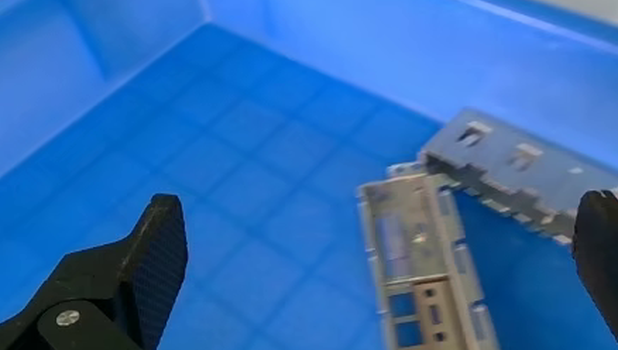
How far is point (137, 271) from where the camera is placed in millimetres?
124

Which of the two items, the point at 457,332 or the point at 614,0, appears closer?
the point at 457,332

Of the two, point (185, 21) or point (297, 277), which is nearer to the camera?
point (297, 277)

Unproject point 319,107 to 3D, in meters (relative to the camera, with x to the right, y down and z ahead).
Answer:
(0.006, -0.033, 0.300)

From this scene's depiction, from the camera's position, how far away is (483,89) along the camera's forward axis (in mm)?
256

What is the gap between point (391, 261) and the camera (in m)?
0.228

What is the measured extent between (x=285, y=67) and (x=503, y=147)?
0.127 m

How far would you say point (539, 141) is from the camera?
0.248 meters

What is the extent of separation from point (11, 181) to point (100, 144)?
0.144 feet

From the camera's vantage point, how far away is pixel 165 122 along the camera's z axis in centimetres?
31.1

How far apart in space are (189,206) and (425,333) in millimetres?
118

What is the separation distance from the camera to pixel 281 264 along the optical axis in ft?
0.807

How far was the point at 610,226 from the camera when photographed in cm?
13.5

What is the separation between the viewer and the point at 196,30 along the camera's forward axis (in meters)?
0.357

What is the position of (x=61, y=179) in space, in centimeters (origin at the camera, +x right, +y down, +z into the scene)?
(-11.6, 0.2, 29.5)

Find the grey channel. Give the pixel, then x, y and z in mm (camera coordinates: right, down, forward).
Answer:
(439, 315), at (46, 50, 214)

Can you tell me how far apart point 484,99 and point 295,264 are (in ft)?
0.349
